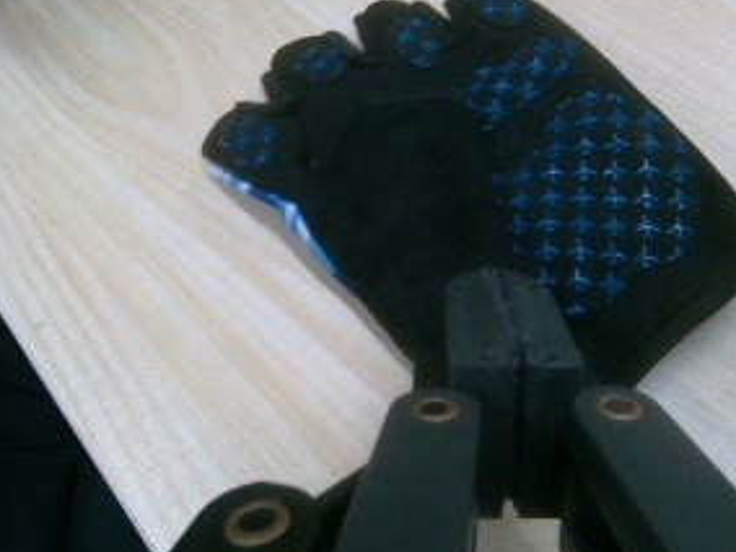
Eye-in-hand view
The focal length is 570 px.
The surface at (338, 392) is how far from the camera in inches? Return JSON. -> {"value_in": 4.7}
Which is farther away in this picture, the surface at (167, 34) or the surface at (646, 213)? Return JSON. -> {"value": "surface at (167, 34)"}
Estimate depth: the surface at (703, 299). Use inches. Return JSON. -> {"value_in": 3.6}
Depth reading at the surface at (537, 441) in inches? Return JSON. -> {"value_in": 2.9}
